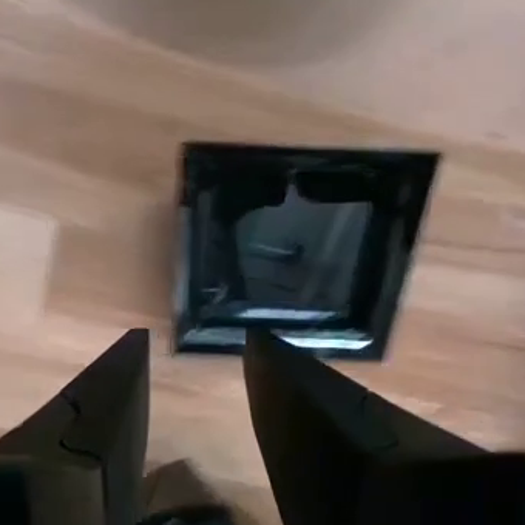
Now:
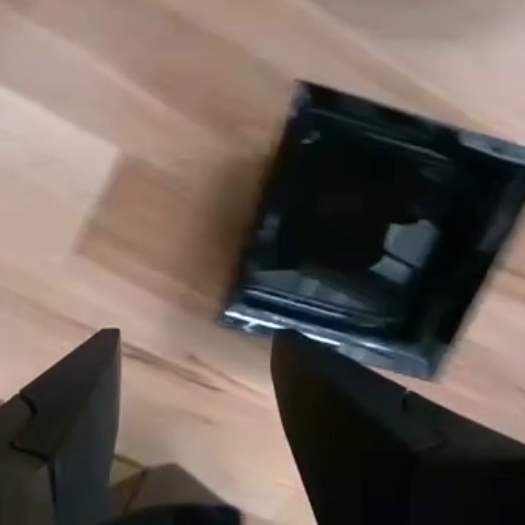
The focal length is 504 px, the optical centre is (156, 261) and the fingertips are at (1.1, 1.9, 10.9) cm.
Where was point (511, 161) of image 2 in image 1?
[407, 158]
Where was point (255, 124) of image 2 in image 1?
[165, 173]
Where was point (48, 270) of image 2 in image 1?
[27, 328]
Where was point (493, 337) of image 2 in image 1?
[445, 303]
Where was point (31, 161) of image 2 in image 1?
out of view
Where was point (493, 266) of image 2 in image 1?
[416, 246]
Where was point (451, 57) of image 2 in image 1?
[334, 71]
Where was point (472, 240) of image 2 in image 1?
[393, 230]
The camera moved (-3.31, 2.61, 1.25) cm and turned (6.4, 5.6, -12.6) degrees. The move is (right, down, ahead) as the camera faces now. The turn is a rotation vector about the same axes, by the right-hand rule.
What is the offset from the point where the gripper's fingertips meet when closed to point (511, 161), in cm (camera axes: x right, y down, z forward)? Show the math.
Same point in image 1: (407, 158)
Lens distortion: small
Without the rotation = (407, 158) rotated by (-6.4, -5.6, 12.6) degrees = (356, 267)
Parallax in x = 356 - 511 = -155 px
Pixels from centre = 356 - 156 = 200 px
Depth = (focal length * move right - pixels from centre * move ahead) / parallax = (504 * (-3.31) - 200 * 1.25) / (-155) = (-1668.24 - 250) / (-155) = -1918.24 / (-155) = 12.4 cm
Right of the camera ~ 8.9 cm
Down from the camera ~ -2.5 cm
From the fingertips = (right, down, depth) - fingertips = (8.9, -2.5, 12.4) - (1.1, 1.9, 10.9) = (7.8, -4.4, 1.5) cm
Between the fingers? no
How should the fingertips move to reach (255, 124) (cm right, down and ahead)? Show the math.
Same point in image 1: (165, 173)
Lens distortion: small
Without the rotation = (165, 173) rotated by (-6.4, -5.6, 12.6) degrees = (129, 228)
Parallax in x = 129 - 255 = -126 px
Pixels from centre = 129 - 156 = -27 px
Depth = (focal length * move right - pixels from centre * move ahead) / parallax = (504 * (-3.31) - (-27) * 1.25) / (-126) = (-1668.24 - (-33.75)) / (-126) = -1634.49 / (-126) = 13.0 cm
Right of the camera = (x - centre x) * depth / focal length = (255 - 156) * 13.0 / 504 = 2.6 cm
Down from the camera = (y - centre y) * depth / focal length = (124 - 261) * 13.0 / 504 = -3.5 cm
From the fingertips = (right, down, depth) - fingertips = (2.6, -3.5, 13.0) - (1.1, 1.9, 10.9) = (1.5, -5.4, 2.1) cm
Between the fingers? no
